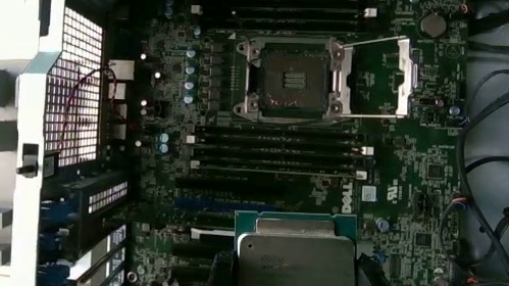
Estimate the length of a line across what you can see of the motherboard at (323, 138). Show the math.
Real span ≈ 27.3 cm
Edge pixels: (132, 138), (454, 139)
Span in pixels = √((454 - 132)² + (139 - 138)²) = 322 px
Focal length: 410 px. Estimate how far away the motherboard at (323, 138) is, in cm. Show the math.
Depth = focal length × real span / span in pixels = 410 × 27.3 / 322 = 34.8 cm
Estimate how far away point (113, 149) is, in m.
0.36
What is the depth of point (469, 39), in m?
0.35
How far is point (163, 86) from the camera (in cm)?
36.7
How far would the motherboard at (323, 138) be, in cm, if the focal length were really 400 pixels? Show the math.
Depth = focal length × real span / span in pixels = 400 × 27.3 / 322 = 33.9 cm
